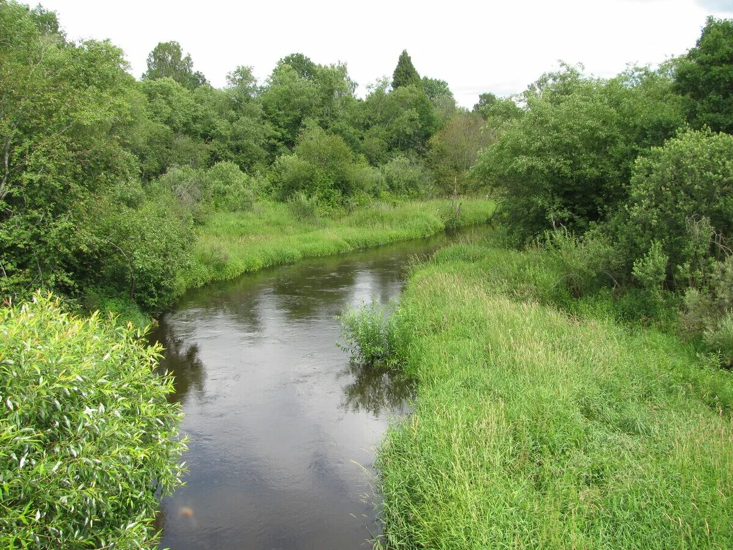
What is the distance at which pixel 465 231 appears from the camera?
35.5 meters

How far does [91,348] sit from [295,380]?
652cm

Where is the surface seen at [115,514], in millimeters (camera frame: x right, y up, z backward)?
(-2941, -2812, -5742)

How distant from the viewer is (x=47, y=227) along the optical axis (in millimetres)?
11930

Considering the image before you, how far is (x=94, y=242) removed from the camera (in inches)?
509

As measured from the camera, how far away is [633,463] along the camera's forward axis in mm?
6461

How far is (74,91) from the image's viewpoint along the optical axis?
13.3m

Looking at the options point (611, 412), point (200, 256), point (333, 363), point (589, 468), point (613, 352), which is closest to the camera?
point (589, 468)

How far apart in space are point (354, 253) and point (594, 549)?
24749 millimetres

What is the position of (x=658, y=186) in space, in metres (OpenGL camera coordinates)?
(7.33, 2.22, -12.30)

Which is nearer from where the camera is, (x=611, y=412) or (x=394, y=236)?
(x=611, y=412)

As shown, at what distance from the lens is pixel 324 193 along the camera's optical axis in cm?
3631

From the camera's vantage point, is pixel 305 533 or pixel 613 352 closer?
pixel 305 533

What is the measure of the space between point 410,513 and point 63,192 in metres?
11.6

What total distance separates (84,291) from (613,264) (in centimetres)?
1478

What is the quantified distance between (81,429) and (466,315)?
9.59 m

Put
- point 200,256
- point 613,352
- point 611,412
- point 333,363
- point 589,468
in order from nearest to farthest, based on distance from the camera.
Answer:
point 589,468
point 611,412
point 613,352
point 333,363
point 200,256

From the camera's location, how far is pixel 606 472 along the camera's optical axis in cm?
644

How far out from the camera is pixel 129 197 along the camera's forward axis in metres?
17.8

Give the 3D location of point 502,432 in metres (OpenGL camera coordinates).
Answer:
(2.03, -2.35, -7.31)

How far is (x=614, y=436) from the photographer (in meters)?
7.23

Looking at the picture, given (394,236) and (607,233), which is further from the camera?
(394,236)

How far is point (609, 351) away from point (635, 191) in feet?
16.7
